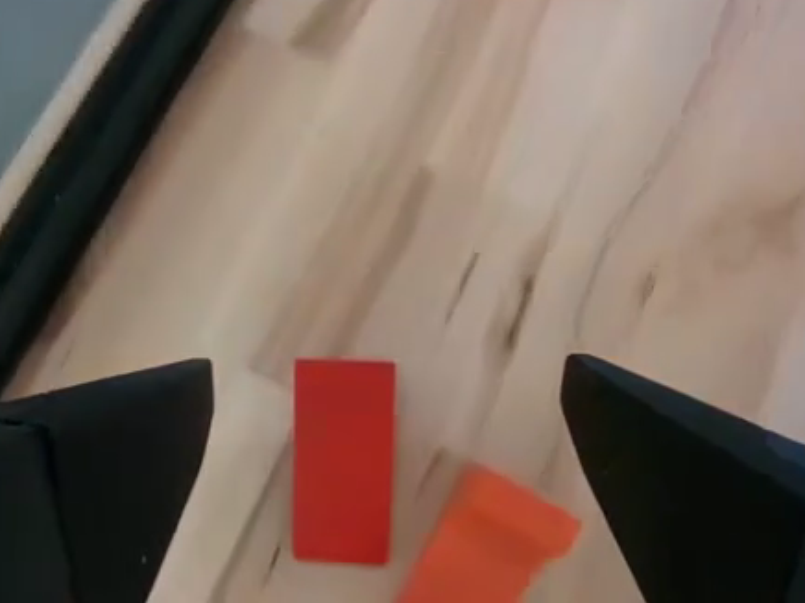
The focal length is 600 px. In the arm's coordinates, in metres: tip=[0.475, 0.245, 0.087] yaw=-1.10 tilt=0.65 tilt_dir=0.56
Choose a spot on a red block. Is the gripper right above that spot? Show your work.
Red block: pixel (346, 388)
Where the gripper would land: (385, 411)
Offset right in the image ≈ -0.011 m
Offset up in the image ≈ 0.007 m
Image right, in the arm's axes = (cos(yaw), sin(yaw)) = (cos(-1.10), sin(-1.10)) = (0.454, -0.891)
Image up, in the arm's axes = (-sin(yaw), cos(yaw)) = (0.891, 0.454)
Move = offset right × image right + offset up × image up = -0.011 × (0.454, -0.891) + 0.007 × (0.891, 0.454) = (0.001, 0.013) m
Goal = tip + move = (0.475, 0.245) + (0.001, 0.013) = (0.476, 0.258) m
Length of the move = √(0.001² + 0.013²) = 0.013 m
Lined up (within 0.02 m)? 0.013 < 0.02, so yes
